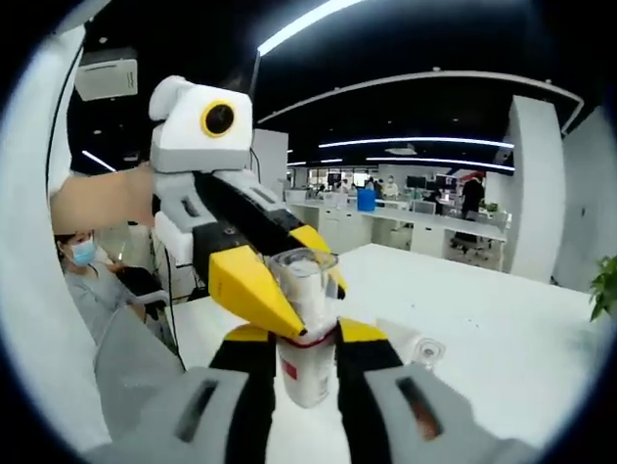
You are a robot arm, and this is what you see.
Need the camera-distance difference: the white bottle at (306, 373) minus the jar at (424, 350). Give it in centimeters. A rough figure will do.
-10 centimeters.
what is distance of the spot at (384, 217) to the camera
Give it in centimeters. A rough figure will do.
256 centimeters.
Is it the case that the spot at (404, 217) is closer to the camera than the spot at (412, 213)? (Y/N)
Y.
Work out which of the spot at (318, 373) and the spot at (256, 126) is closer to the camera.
The spot at (318, 373).
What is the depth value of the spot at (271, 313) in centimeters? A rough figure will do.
8 centimeters.
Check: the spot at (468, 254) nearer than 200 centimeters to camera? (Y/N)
N.
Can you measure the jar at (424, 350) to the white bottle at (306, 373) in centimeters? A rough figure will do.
19 centimeters.
